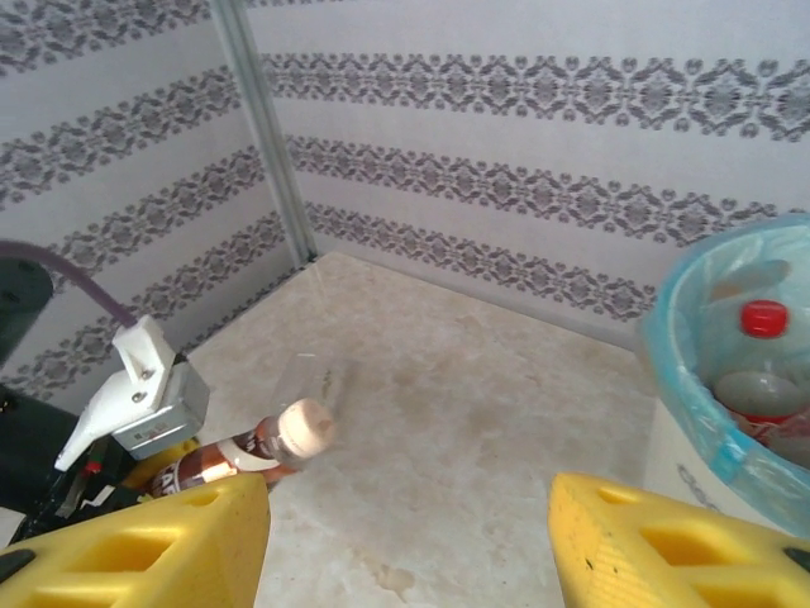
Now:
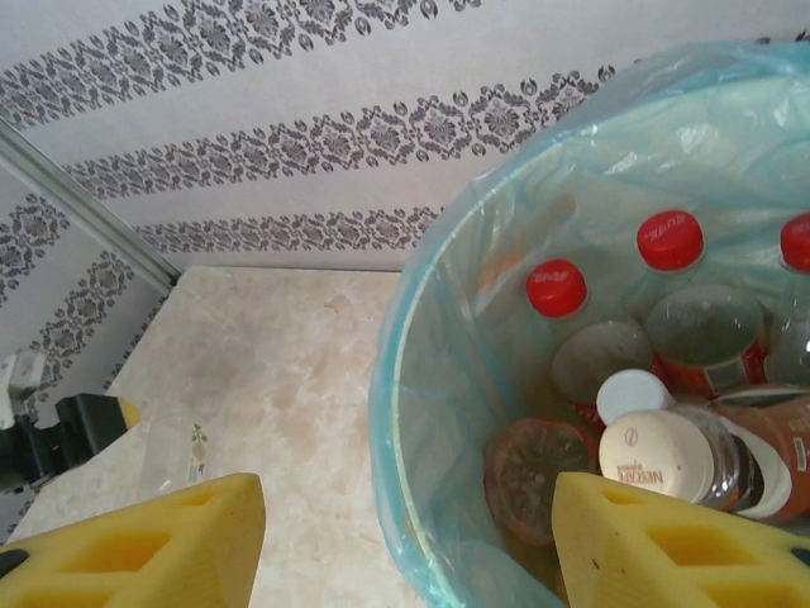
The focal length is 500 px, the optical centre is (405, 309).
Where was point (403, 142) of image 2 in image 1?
[599, 211]
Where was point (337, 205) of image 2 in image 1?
[508, 243]
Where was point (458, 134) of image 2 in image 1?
[650, 221]
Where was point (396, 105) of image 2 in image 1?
[612, 183]
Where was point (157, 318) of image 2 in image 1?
[293, 281]
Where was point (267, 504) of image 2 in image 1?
[374, 454]
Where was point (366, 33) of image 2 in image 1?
[622, 125]
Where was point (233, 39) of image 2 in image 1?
[511, 94]
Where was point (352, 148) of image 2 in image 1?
[553, 202]
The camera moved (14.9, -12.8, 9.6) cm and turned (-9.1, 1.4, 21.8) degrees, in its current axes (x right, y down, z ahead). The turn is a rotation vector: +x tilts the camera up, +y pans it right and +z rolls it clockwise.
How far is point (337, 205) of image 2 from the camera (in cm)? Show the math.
Same point in image 1: (508, 243)
Lens distortion: small
Corrected for the turn = (508, 243) rotated by (9.1, -1.4, -21.8) degrees = (451, 129)
Parallax in x = 451 - 337 = 114 px
Pixels from centre = 451 - 405 = 46 px
Depth = (focal length * move right - pixels from centre * move ahead) / parallax = (500 * 14.9 - 46 * 9.6) / 114 = (7450 - 441.6) / 114 = 7008.4 / 114 = 61.5 cm
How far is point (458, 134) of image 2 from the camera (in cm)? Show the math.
Same point in image 1: (650, 221)
Lens distortion: small
Corrected for the turn = (650, 221) rotated by (9.1, -1.4, -21.8) degrees = (581, 51)
Parallax in x = 581 - 458 = 123 px
Pixels from centre = 581 - 405 = 176 px
Depth = (focal length * move right - pixels from centre * move ahead) / parallax = (500 * 14.9 - 176 * 9.6) / 123 = (7450 - 1689.6) / 123 = 5760.4 / 123 = 46.8 cm
